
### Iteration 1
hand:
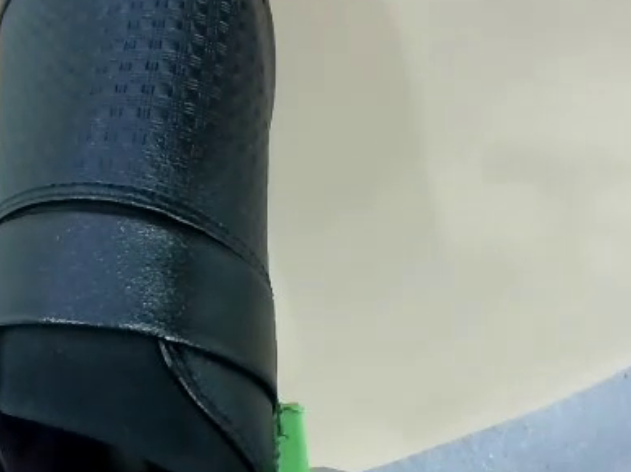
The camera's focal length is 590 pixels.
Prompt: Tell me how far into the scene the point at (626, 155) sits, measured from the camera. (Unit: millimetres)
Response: 294

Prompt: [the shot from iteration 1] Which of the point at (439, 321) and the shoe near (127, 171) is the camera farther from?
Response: point at (439, 321)


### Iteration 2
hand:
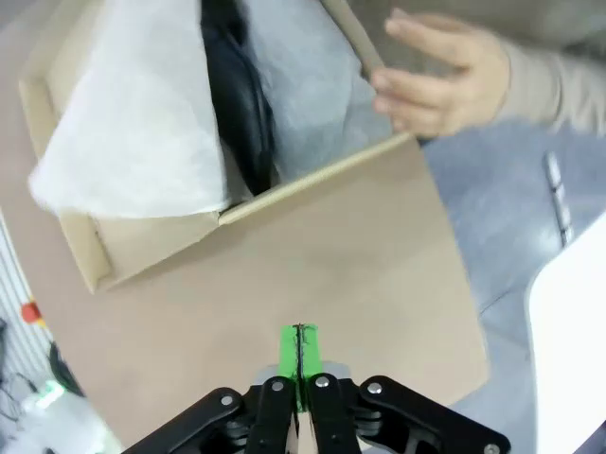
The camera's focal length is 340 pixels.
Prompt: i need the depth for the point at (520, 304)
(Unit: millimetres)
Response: 1451

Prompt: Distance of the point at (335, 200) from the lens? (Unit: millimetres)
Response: 428

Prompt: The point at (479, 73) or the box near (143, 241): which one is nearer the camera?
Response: point at (479, 73)


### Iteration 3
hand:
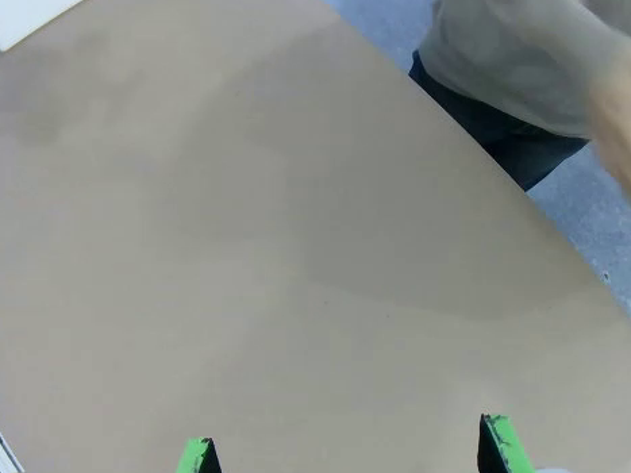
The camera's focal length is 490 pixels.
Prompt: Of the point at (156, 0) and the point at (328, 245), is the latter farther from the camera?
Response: No

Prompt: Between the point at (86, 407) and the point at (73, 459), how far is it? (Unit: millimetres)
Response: 53

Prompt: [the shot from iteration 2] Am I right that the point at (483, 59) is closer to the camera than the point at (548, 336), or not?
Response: Yes

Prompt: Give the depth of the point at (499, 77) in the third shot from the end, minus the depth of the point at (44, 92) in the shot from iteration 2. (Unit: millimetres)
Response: -81

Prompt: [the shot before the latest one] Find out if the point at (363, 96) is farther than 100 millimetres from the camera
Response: Yes

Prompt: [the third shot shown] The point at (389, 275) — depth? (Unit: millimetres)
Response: 475

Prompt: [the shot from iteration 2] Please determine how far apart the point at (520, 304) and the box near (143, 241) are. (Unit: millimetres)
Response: 1693

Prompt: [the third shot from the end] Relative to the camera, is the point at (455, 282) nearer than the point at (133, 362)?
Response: No

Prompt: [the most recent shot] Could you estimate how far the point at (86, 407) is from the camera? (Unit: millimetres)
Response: 406

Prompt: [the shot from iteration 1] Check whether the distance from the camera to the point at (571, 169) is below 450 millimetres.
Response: Yes

